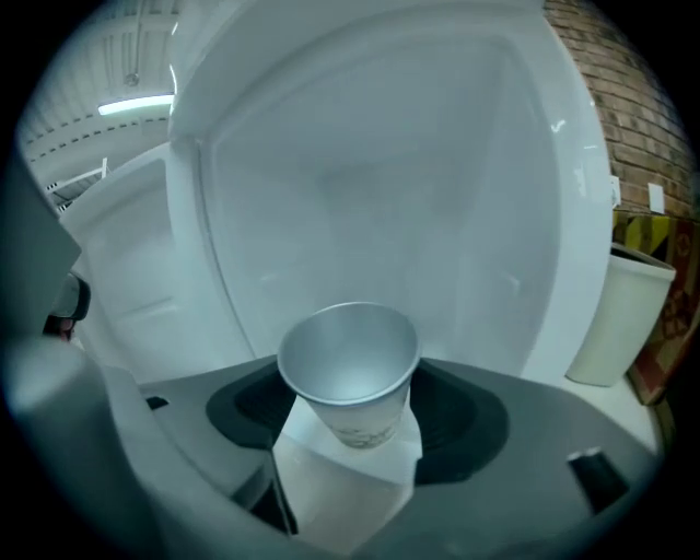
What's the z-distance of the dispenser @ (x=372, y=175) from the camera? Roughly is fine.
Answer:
Close to 20 cm.
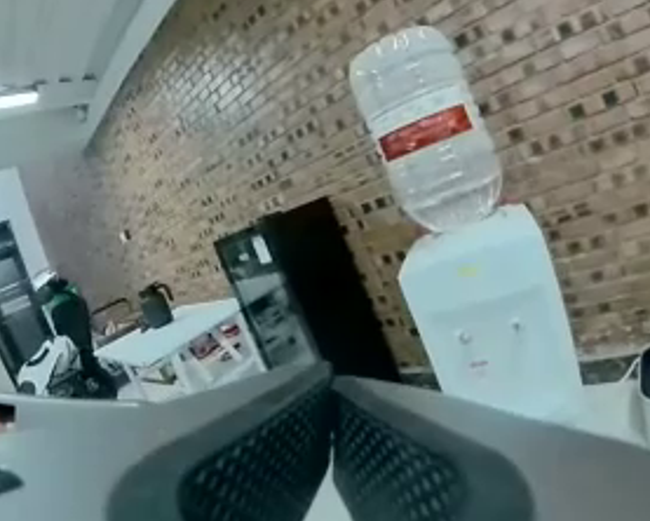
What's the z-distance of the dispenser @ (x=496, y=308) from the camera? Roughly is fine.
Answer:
Close to 64 cm.
